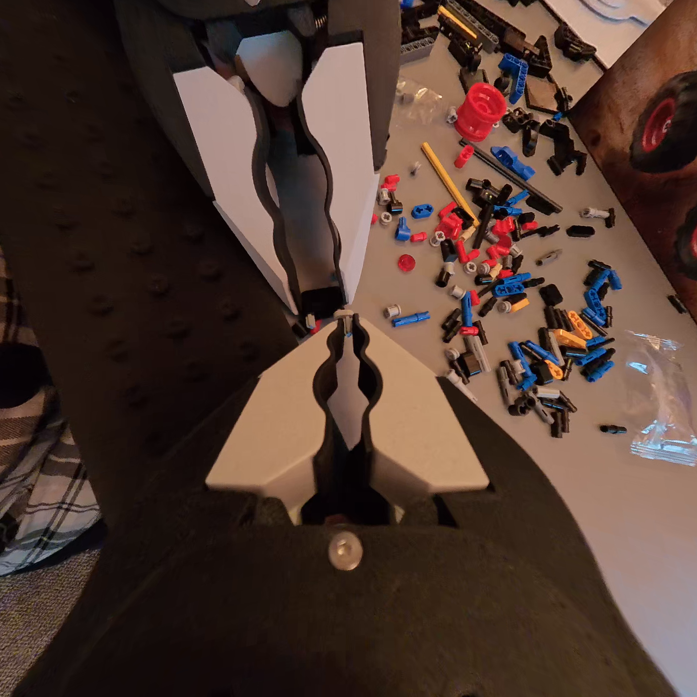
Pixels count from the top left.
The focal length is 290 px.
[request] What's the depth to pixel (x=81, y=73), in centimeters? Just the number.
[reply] 14.8
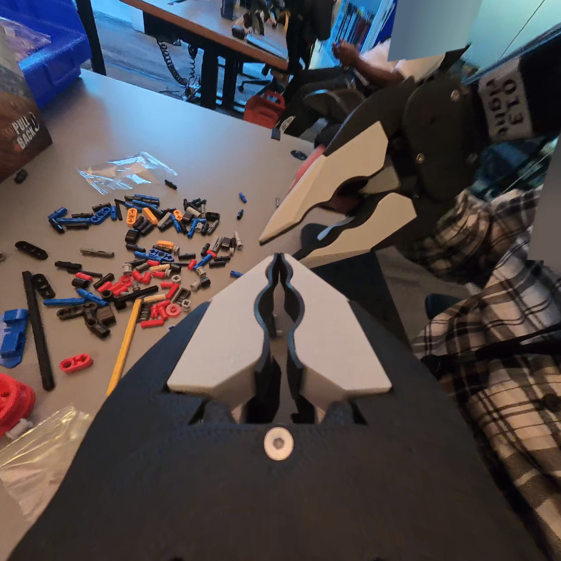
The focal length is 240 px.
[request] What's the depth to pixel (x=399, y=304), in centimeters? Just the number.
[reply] 137.2
